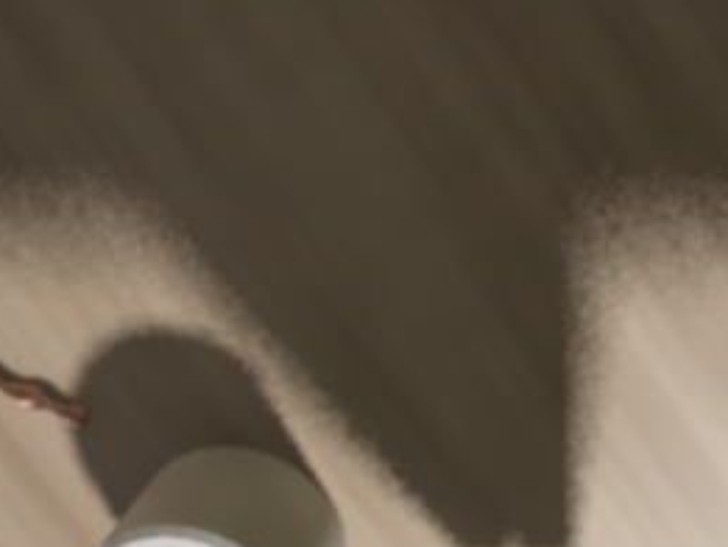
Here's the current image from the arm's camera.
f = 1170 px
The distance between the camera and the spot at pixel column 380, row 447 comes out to 14.4 centimeters.
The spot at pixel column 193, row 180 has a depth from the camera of 14.0 centimeters.
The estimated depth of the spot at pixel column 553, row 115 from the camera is 13.0 centimeters.
